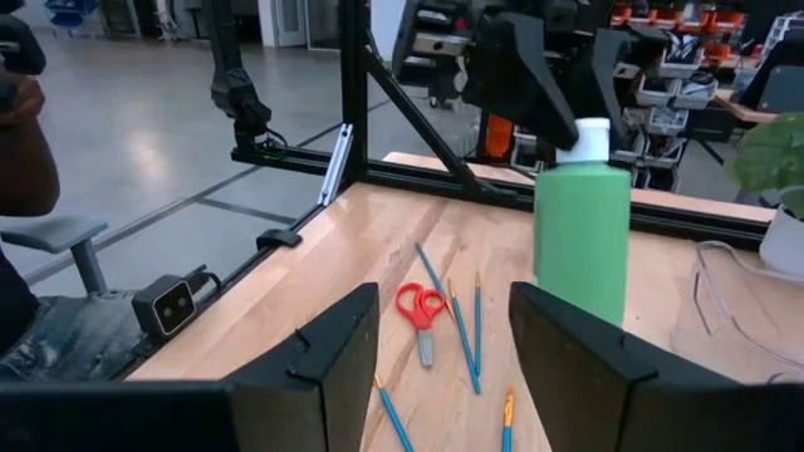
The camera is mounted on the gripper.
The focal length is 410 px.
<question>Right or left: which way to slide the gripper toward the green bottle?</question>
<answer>Hmm, right.</answer>
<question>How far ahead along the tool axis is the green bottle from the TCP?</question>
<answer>Something like 10.1 cm.</answer>
